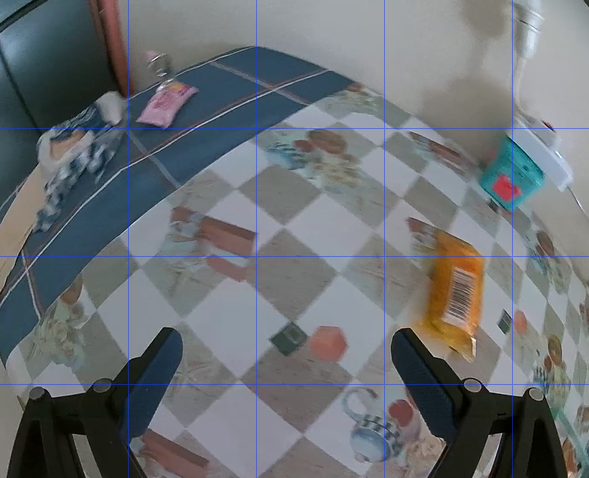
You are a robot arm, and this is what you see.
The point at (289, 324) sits 20.1cm from the camera.
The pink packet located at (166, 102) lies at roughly 29.6cm from the camera.
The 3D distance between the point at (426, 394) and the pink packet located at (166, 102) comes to 39.6cm.
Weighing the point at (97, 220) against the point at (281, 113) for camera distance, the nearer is the point at (97, 220).
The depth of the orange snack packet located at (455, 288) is 18.7cm.
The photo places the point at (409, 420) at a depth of 16.6cm.
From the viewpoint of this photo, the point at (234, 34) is 49.4cm away.
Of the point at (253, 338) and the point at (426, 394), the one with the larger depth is the point at (253, 338).
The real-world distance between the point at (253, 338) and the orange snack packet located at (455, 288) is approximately 17.1cm.
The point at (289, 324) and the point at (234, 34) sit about 66.4cm from each other.
